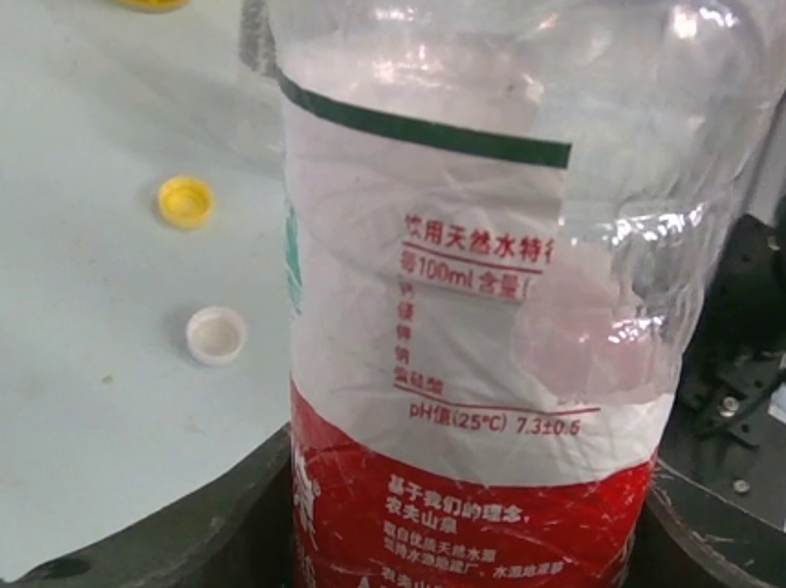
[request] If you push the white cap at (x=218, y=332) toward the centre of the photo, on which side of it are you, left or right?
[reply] Left
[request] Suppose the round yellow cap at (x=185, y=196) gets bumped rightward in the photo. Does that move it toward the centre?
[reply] Yes
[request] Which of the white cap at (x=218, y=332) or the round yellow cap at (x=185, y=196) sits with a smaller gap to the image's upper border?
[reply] The round yellow cap
